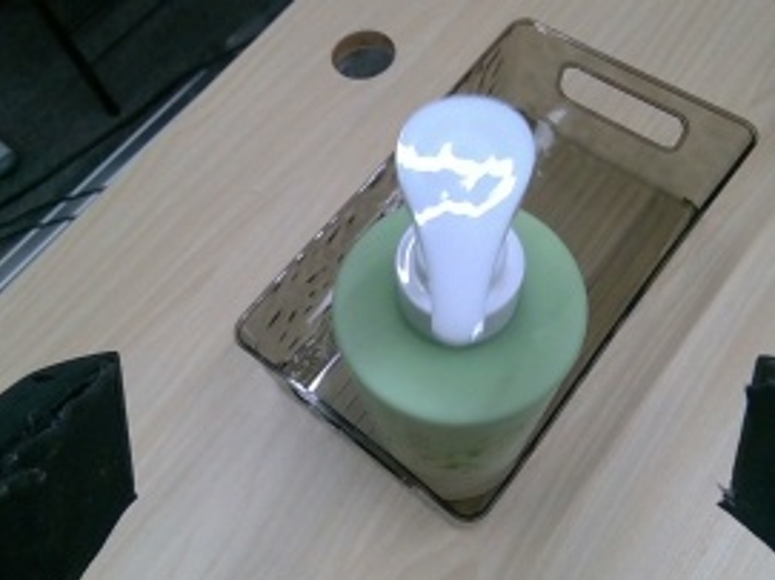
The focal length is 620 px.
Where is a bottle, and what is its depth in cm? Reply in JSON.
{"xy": [461, 307], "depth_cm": 15.0}
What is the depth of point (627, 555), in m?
0.331
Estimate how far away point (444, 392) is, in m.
0.180
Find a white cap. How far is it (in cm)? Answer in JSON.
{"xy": [464, 150], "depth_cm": 12.4}
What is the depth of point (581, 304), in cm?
18.7
